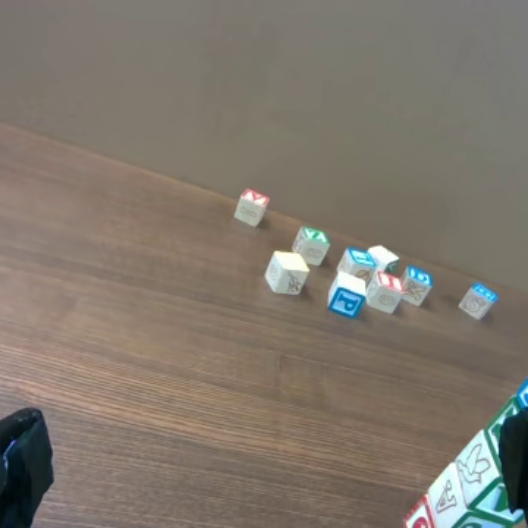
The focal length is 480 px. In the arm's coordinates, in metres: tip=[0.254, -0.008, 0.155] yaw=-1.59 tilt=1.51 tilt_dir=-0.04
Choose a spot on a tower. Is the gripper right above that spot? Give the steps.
Tower: pixel (477, 470)
Where the gripper would land: below the picture
Error right in the picture: about 0.145 m
Error up in the picture: about 0.097 m
Picture right, in the arm's axes = (cos(yaw), sin(yaw)) = (cos(-1.59), sin(-1.59)) = (-0.019, -1.000)
Picture up, in the arm's axes = (-sin(yaw), cos(yaw)) = (1.000, -0.019)
Move = error right * picture right + error up * picture up = 0.145 * (-0.019, -1.000) + 0.097 * (1.000, -0.019) = (0.094, -0.147) m
New position = tip + move = (0.254, -0.008) + (0.094, -0.147) = (0.348, -0.155) m
Distance to move = sqrt(0.094^2 + (-0.147)^2) = 0.174 m
Lined up (within 0.02 m)? 0.174 >= 0.02, so no
